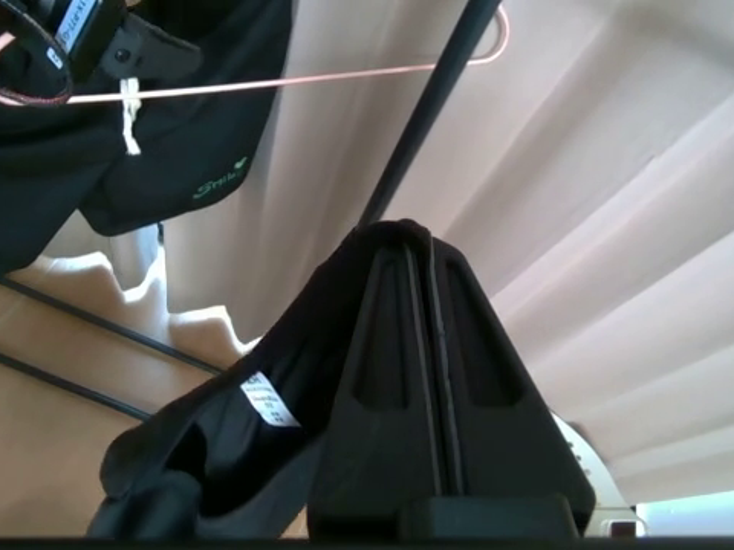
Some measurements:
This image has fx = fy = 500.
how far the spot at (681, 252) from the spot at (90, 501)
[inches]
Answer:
46.2 in.
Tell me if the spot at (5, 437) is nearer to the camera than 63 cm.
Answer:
No.
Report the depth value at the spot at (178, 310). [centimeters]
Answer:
126.3 cm.
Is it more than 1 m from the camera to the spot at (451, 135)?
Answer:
No.
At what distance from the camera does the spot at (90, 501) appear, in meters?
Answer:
1.042 m.
